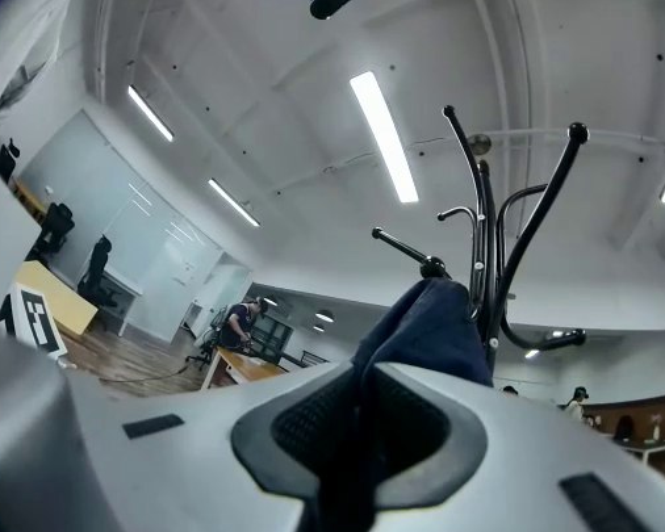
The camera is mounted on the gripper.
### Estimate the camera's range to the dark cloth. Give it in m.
0.11 m from the camera.

